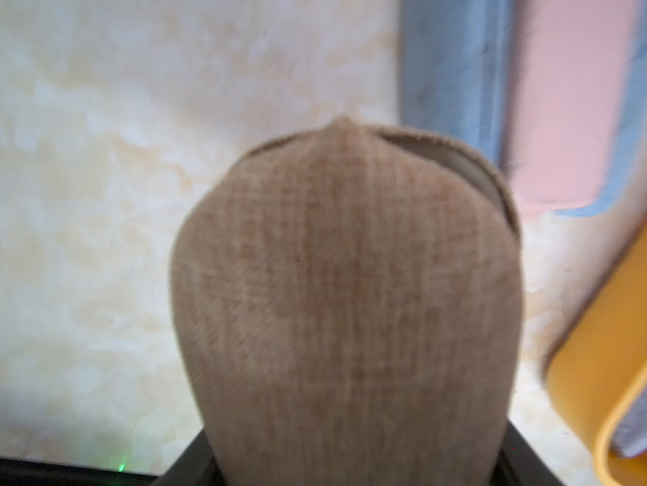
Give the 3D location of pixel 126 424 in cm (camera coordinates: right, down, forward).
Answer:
(-14.4, 12.5, 24.2)

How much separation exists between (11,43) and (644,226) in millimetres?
477

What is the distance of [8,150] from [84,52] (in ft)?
0.229

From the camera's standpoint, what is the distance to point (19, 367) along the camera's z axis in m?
0.223

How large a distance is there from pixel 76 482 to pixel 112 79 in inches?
11.18

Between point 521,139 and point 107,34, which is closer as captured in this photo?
point 521,139

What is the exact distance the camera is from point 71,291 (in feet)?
0.699

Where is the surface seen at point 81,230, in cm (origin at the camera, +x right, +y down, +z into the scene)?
(-15.2, -0.8, 20.4)

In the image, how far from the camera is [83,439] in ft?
0.791

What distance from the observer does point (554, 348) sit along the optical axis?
266mm

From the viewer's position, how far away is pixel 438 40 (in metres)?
0.146

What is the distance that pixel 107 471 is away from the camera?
0.862ft

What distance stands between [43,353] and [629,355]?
412 millimetres

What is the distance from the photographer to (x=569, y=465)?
30.7cm

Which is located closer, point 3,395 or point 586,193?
point 586,193

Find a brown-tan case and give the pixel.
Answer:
[347, 291]

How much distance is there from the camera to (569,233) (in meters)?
0.238

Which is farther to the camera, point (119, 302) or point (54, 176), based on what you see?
point (119, 302)
